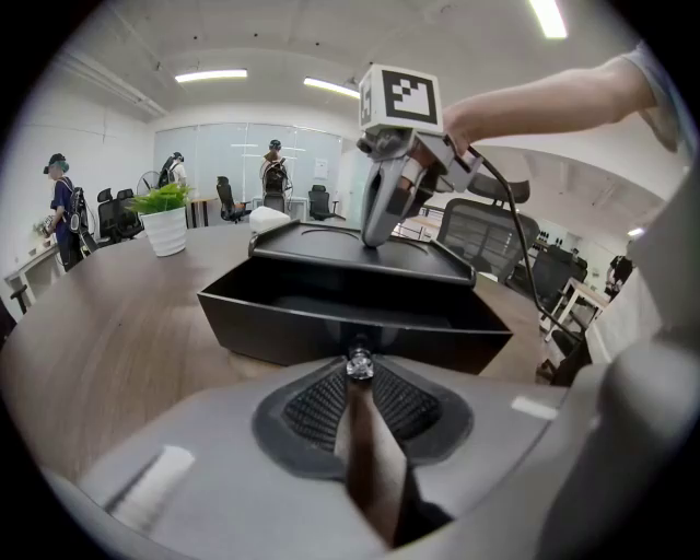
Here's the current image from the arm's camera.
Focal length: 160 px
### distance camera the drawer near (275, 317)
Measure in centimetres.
11.2 centimetres.

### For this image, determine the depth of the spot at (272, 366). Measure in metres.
0.132 metres.

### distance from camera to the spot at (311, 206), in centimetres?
344.7 centimetres.

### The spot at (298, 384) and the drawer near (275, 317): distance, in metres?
0.060 metres.

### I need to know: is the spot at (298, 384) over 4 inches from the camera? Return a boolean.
False

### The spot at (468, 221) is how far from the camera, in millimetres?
761 millimetres.

